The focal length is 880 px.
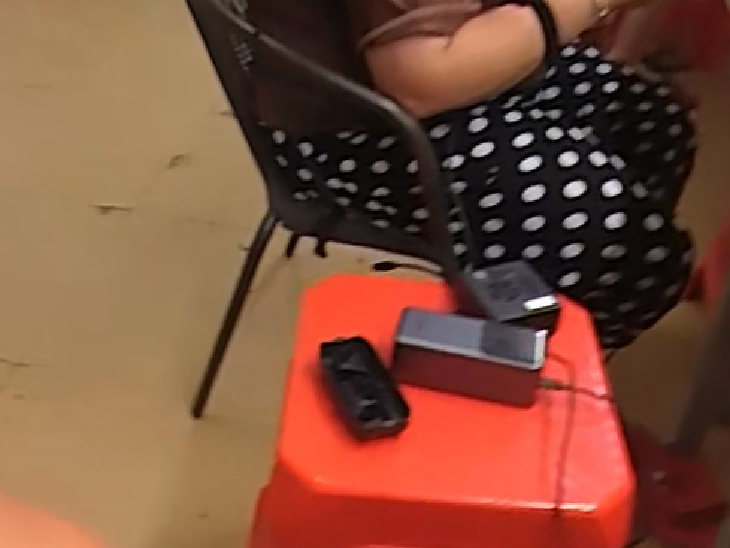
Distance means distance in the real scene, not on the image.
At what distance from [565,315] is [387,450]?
23.6 centimetres

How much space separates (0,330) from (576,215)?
1.431 meters

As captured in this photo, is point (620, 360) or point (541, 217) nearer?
point (541, 217)

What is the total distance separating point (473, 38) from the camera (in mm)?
940

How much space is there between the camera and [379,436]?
0.733 metres

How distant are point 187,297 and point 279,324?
0.393m

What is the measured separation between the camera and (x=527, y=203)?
106.1 centimetres

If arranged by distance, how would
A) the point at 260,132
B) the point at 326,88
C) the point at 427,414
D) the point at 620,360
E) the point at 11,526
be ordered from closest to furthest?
the point at 11,526
the point at 427,414
the point at 326,88
the point at 260,132
the point at 620,360

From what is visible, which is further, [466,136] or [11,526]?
[466,136]

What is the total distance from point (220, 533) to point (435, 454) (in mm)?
582

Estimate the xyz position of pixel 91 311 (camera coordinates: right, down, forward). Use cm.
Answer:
(-61.9, 8.5, 195.4)

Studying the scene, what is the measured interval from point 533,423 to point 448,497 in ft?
0.384

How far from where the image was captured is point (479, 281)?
0.860 metres

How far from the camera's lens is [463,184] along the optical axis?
107.5cm

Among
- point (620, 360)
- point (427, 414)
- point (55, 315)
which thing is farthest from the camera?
point (55, 315)

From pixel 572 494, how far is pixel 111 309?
145.4 centimetres

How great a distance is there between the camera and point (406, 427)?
74.5 cm

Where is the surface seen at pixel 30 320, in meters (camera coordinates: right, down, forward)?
(-0.765, 0.106, 1.960)

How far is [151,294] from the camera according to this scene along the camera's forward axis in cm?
194.3

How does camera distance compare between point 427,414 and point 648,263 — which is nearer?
point 427,414

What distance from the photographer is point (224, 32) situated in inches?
41.20

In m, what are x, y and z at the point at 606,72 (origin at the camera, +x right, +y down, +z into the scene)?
(0.366, -0.306, 1.363)

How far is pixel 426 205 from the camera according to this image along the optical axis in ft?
3.617
